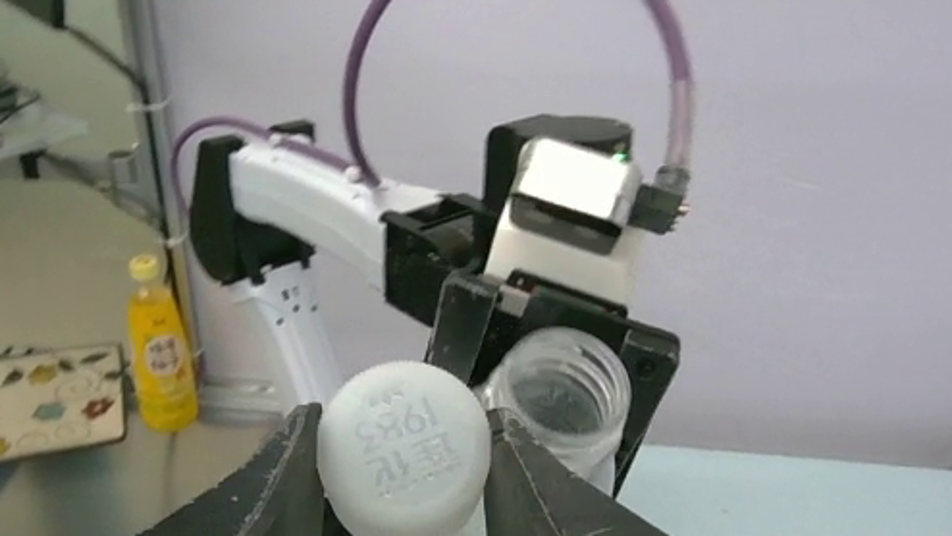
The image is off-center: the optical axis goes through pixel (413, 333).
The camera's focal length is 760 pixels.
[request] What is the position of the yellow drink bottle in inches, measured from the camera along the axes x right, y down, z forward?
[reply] (-11.3, 1.5, 34.0)
